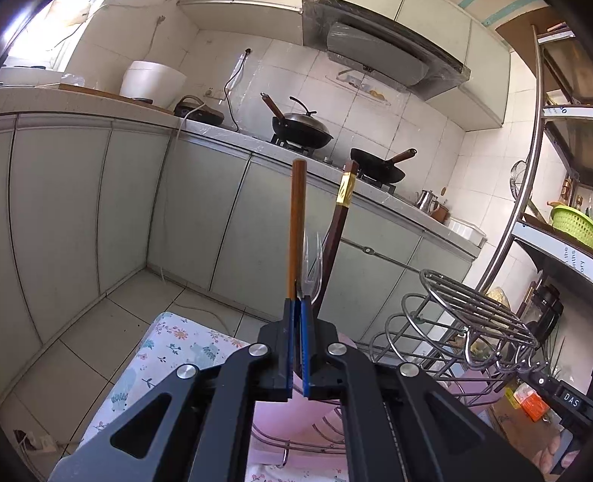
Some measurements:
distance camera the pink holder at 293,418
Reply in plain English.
From the lens, the pink holder at 293,418 is about 13.6 cm away.

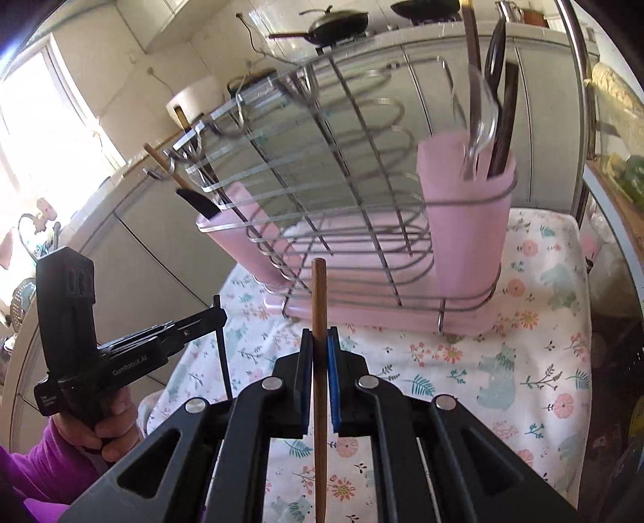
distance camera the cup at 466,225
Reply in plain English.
From the lens, the cup at 466,225 is about 11.4 cm away.

